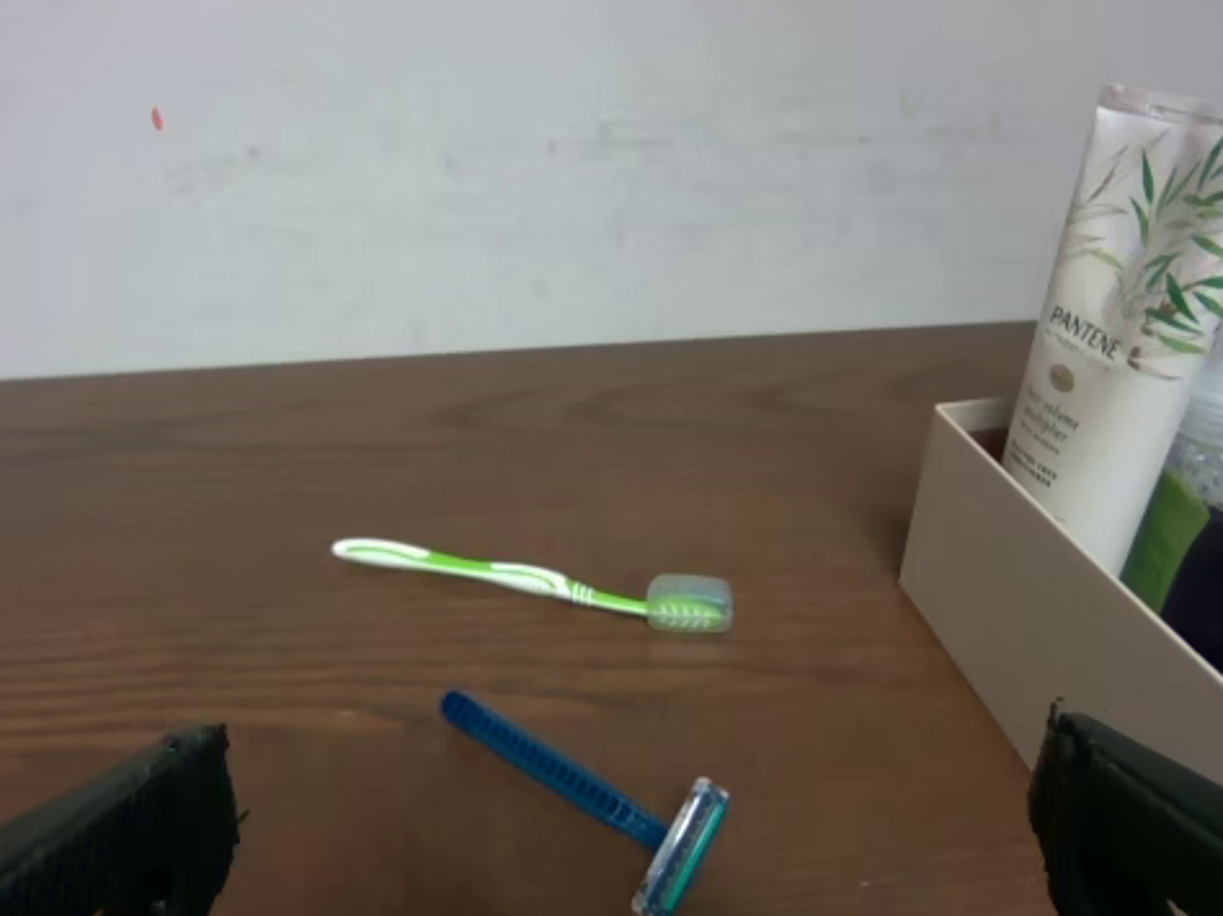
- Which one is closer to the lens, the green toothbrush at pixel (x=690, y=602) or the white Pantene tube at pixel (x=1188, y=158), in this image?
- The white Pantene tube, by the look of it.
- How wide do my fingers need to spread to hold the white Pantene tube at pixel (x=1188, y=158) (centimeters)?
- It's about 5.2 cm across.
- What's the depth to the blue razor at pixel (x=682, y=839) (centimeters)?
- I'd say 25.8 cm.
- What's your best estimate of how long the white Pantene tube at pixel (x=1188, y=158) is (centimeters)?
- Around 12.7 cm long.
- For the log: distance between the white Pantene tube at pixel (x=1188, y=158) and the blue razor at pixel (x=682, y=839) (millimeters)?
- ~248 mm
